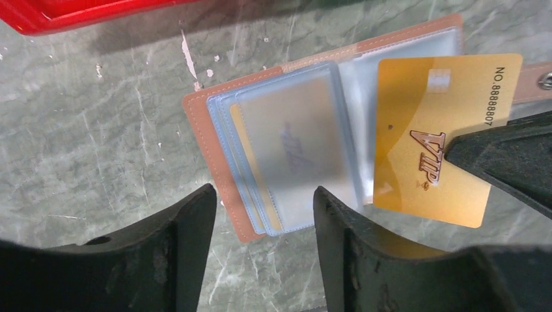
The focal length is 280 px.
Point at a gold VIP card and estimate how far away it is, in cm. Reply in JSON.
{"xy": [445, 95], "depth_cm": 12.6}
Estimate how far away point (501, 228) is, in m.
0.219
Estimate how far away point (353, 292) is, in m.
0.076
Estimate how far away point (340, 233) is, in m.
0.091
